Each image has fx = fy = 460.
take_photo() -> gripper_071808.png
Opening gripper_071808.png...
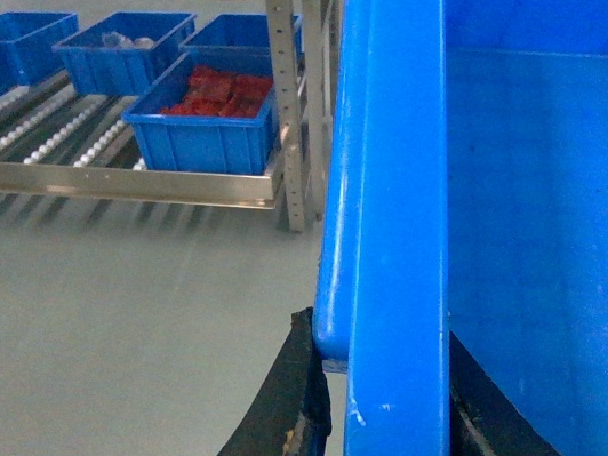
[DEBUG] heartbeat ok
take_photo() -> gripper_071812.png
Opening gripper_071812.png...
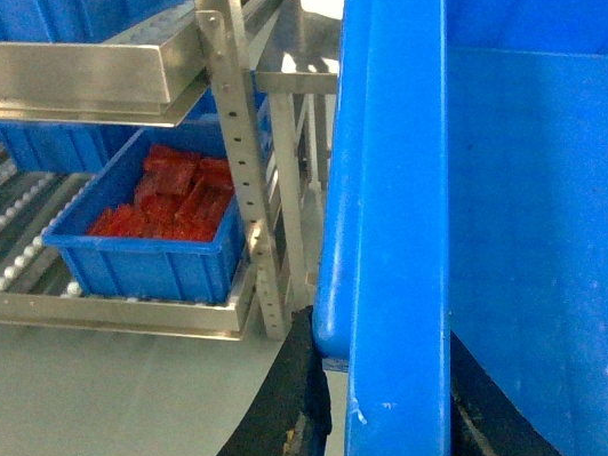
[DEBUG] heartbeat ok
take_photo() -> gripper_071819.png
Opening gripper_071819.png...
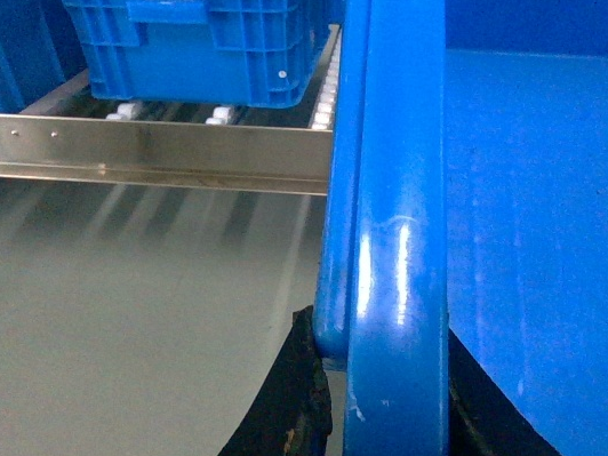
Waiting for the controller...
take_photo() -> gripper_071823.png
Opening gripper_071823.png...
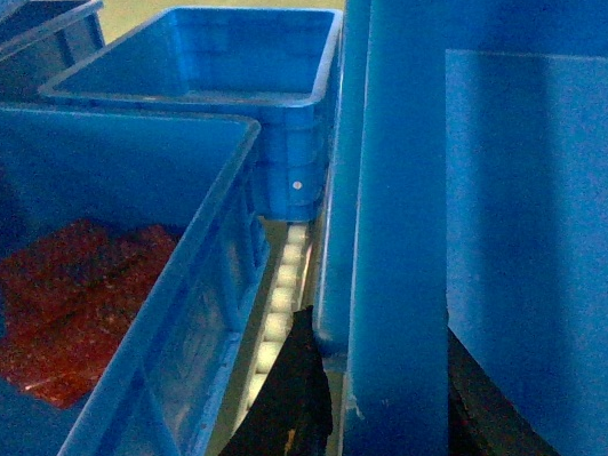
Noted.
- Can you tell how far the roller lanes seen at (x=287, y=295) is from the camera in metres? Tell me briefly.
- It's roughly 0.52 m from the lens.
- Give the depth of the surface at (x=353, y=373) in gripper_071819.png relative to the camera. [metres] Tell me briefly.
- Roughly 0.07 m from the viewpoint.
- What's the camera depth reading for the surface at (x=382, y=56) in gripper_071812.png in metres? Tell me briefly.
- That's 0.09 m.
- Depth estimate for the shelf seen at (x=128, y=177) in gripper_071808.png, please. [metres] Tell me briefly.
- The shelf seen at (x=128, y=177) in gripper_071808.png sits about 1.21 m away.
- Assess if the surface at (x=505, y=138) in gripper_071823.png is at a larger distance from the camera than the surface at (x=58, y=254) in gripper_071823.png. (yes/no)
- No
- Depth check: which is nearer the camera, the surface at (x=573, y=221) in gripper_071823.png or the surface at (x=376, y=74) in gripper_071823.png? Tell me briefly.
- The surface at (x=376, y=74) in gripper_071823.png is the nearer one.
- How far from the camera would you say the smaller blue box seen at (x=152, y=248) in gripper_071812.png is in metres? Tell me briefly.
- 0.88 m or so.
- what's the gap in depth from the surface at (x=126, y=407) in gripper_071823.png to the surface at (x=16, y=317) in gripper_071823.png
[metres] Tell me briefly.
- 0.19 m, approximately.
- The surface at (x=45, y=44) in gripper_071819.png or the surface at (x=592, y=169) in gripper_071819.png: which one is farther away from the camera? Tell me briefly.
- I think the surface at (x=45, y=44) in gripper_071819.png.
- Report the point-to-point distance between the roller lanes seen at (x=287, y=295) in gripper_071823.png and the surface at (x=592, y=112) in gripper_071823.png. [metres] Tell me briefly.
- My estimate is 0.35 m.
